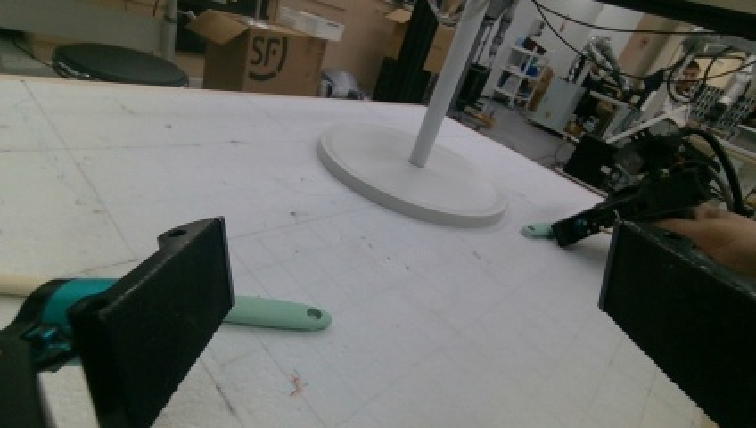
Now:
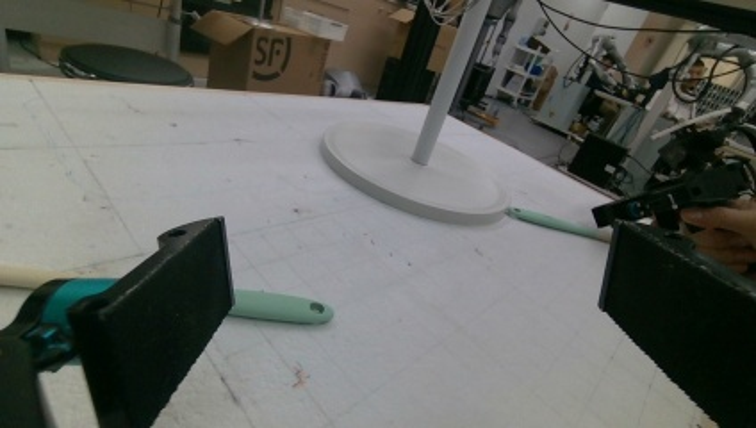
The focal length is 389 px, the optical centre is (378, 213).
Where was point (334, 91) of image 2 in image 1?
[330, 92]
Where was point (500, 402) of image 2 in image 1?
[499, 408]
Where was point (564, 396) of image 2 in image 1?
[564, 402]
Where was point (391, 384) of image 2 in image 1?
[390, 391]
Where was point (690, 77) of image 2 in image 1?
[685, 79]
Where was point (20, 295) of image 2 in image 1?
[11, 302]
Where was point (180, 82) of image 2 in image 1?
[176, 83]
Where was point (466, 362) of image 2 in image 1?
[465, 368]
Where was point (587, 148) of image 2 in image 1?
[583, 149]
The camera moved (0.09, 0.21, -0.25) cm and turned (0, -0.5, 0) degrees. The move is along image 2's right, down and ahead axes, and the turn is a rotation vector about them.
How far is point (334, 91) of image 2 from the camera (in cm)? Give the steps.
In image 1: (330, 92)
Lens distortion: small
With the camera's turn undone = (330, 92) rotated by (0, 0.5, 0) degrees = (333, 92)
Shift in x = 333 − 334 = -1 px, too small to triangulate
Depth by eye ≈ 244.0 cm
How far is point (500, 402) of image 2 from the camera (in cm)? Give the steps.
In image 1: (499, 408)
Lens distortion: small
With the camera's turn undone = (499, 408) rotated by (0, 0.5, 0) degrees = (503, 409)
Shift in y = 409 − 402 = 7 px, too small to triangulate
Depth by eye ≈ 18.8 cm
